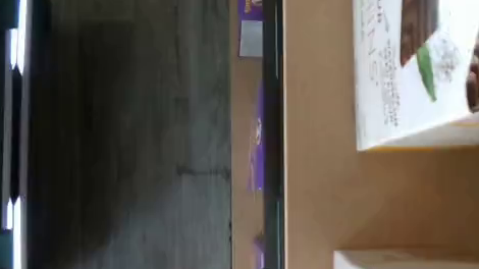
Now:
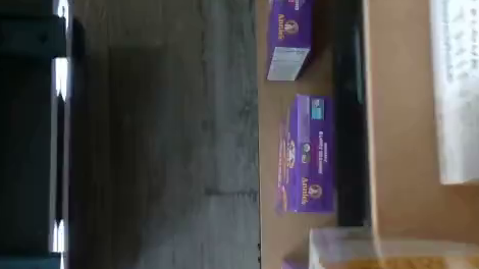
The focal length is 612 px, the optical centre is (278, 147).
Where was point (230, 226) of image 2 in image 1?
[202, 206]
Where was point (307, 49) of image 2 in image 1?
hidden
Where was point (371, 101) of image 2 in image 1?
[285, 62]
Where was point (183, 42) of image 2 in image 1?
[156, 17]
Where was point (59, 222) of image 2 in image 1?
[15, 199]
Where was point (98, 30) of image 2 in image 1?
[67, 3]
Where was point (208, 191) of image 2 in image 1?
[180, 170]
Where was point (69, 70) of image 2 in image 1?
[28, 43]
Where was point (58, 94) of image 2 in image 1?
[14, 67]
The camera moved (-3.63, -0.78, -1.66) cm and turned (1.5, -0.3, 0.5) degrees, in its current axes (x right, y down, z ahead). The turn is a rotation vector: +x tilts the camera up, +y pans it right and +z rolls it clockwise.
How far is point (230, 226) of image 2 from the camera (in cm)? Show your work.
Match in image 1: (202, 206)
Lens distortion: small
Corrected for the turn = (202, 206) rotated by (-1.5, 0.3, -0.5) degrees = (206, 223)
Shift in x = 206 − 230 = -24 px
Pixels from centre = 206 − 278 = -72 px
Depth = (focal length × move right − pixels from centre × move ahead) ÷ shift = (612 × (-3.63) − (-72) × (-1.66)) ÷ (-24) = (-2221.56 − 119.52) ÷ (-24) = -2341.08 ÷ (-24) = 97.5 cm
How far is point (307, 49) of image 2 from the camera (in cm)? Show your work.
Match in image 1: hidden, so can't triangulate
Depth by eye ≈ 73.8 cm
